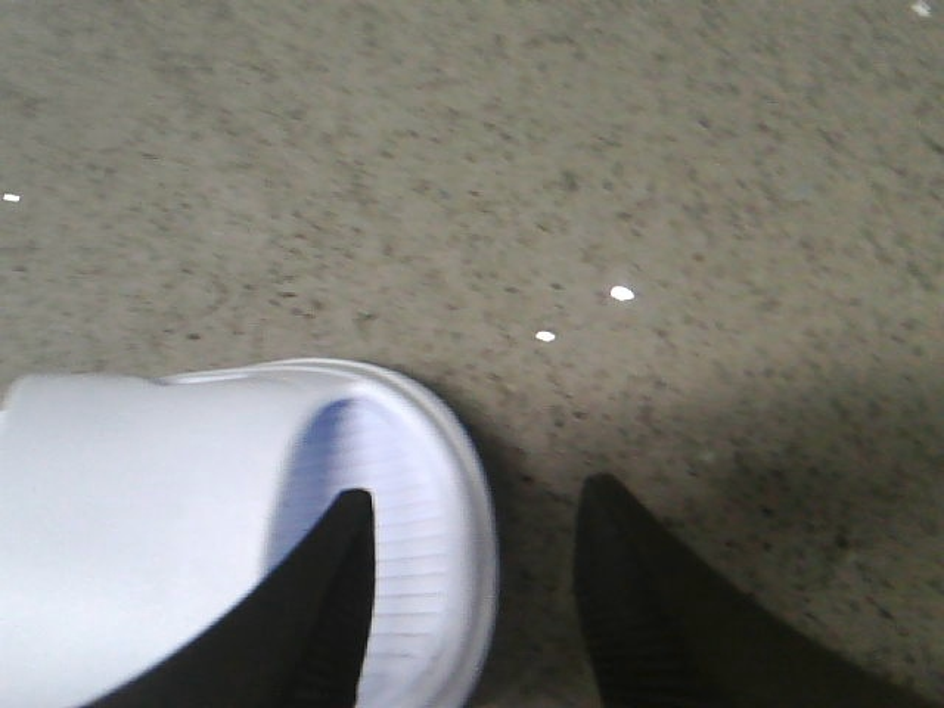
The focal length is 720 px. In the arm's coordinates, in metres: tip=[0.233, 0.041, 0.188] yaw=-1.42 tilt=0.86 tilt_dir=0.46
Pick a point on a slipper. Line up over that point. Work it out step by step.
Slipper: pixel (155, 497)
Where the gripper would land: (582, 582)
Error right in the image ~ -0.089 m
Error up in the image ~ 0.021 m
Image right, in the arm's axes = (cos(yaw), sin(yaw)) = (cos(-1.42), sin(-1.42)) = (0.150, -0.989)
Image up, in the arm's axes = (-sin(yaw), cos(yaw)) = (0.989, 0.150)
Move = error right * image right + error up * image up = -0.089 * (0.150, -0.989) + 0.021 * (0.989, 0.150) = (0.007, 0.091) m
Goal = tip + move = (0.233, 0.041) + (0.007, 0.091) = (0.240, 0.132) m
Distance to move = sqrt(0.007**2 + 0.091**2) = 0.091 m
Lined up already (within 0.02 m)? 0.091 >= 0.02, so no
